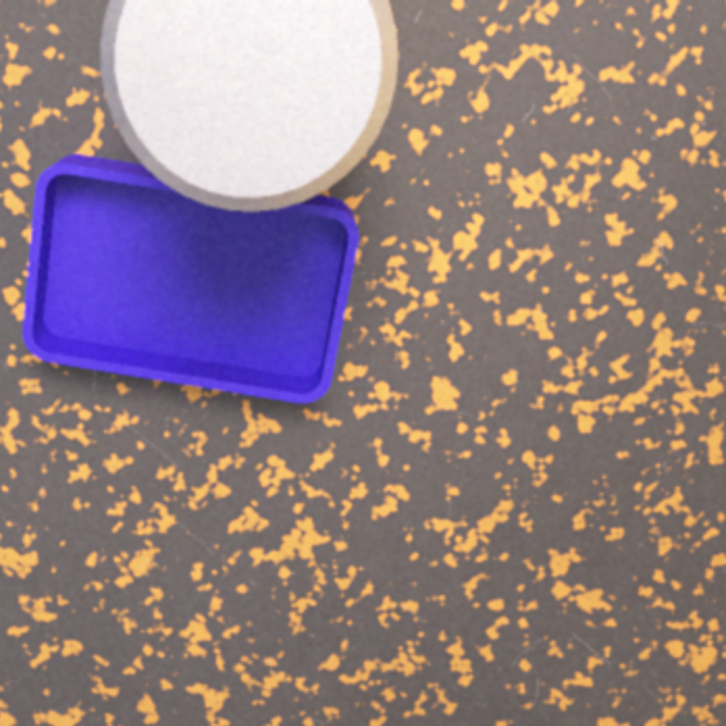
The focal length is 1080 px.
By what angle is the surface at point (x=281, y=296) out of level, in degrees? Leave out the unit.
0
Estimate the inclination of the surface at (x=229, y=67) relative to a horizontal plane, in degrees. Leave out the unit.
0
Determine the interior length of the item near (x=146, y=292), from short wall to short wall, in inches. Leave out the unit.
3.9
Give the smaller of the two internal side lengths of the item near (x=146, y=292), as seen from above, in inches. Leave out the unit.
2.4
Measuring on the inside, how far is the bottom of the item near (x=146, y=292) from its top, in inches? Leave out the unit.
0.7
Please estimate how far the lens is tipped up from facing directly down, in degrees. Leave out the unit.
19
